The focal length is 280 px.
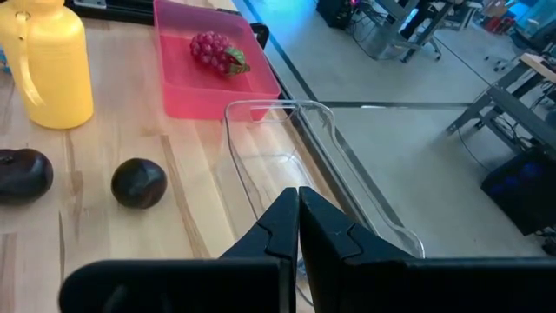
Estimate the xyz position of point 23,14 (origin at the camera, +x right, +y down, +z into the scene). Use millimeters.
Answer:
(-232, -128, 258)

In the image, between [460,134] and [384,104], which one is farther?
[460,134]

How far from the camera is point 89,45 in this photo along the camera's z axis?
0.474 m

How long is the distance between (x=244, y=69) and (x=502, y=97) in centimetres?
262.6

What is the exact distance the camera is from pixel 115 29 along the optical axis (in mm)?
526

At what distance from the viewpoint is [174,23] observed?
567 mm

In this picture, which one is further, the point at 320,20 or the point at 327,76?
the point at 320,20

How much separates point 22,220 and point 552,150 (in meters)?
2.688

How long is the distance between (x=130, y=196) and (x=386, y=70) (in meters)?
3.262

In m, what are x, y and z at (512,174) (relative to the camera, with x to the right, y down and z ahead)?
(1.751, 0.152, 2.080)

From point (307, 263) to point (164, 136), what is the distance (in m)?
0.371

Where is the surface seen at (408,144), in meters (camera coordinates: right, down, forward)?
(1.075, -0.074, 2.295)

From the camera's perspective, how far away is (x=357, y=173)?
1826mm

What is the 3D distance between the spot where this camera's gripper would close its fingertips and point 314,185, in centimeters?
35.4

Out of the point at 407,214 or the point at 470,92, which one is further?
the point at 470,92

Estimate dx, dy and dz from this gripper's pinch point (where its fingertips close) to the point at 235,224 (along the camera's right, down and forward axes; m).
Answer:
(-0.063, 0.073, 0.255)

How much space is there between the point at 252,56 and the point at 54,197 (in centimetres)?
40.1

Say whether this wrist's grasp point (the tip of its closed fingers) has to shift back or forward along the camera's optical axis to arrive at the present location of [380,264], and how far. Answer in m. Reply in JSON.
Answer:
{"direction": "back", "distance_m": 0.068}

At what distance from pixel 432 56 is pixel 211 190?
14.600 ft

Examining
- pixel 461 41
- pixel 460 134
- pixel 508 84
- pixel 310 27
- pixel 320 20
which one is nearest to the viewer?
pixel 508 84

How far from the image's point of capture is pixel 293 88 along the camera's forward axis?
220.7cm

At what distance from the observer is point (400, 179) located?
1.962 metres

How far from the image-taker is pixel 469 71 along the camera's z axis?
4011mm

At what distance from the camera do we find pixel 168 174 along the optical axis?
1.230 ft

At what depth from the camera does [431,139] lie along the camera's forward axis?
2.484 m

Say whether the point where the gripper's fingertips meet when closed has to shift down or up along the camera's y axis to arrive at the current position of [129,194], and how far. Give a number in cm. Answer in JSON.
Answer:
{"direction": "down", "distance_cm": 2.4}

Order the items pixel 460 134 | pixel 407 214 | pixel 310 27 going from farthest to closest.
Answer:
pixel 310 27, pixel 460 134, pixel 407 214
